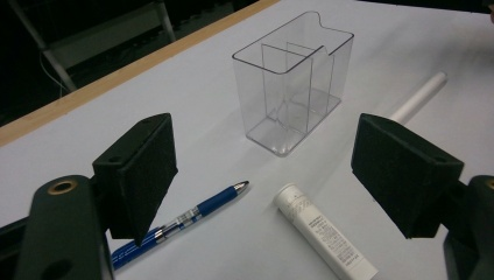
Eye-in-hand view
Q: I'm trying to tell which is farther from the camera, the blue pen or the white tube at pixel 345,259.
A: Probably the blue pen.
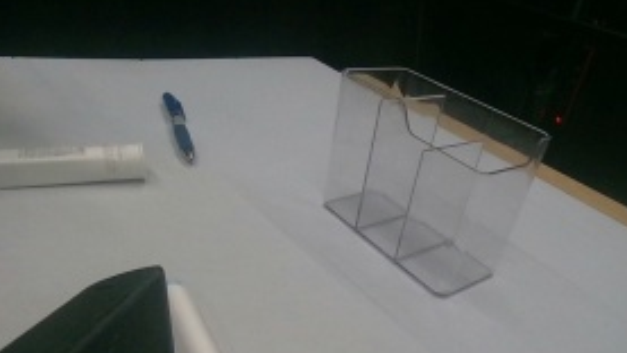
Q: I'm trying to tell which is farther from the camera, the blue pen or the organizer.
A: Probably the blue pen.
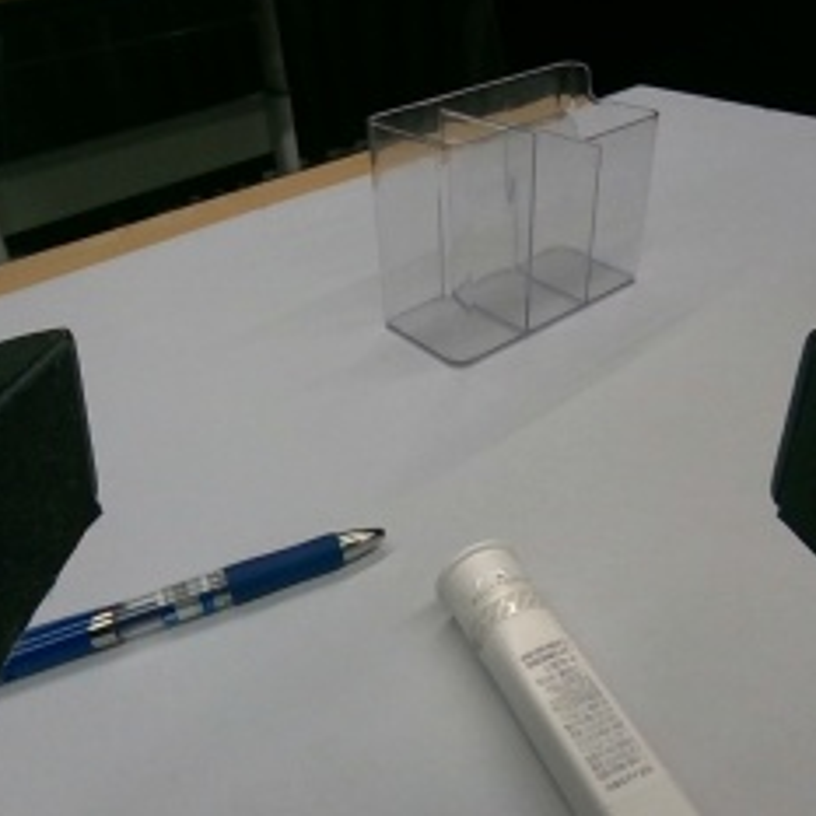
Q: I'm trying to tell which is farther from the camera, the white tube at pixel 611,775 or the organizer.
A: Probably the organizer.
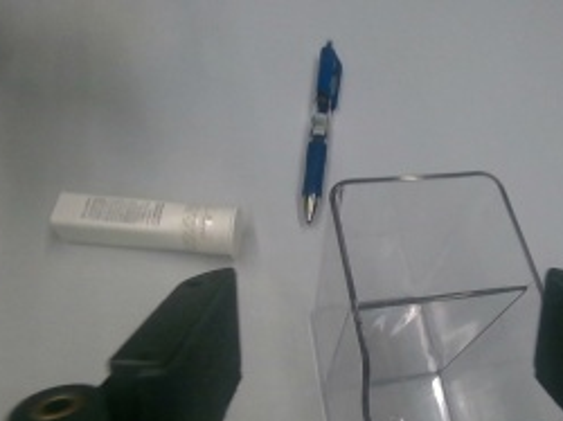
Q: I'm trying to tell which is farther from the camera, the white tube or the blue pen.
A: Probably the blue pen.
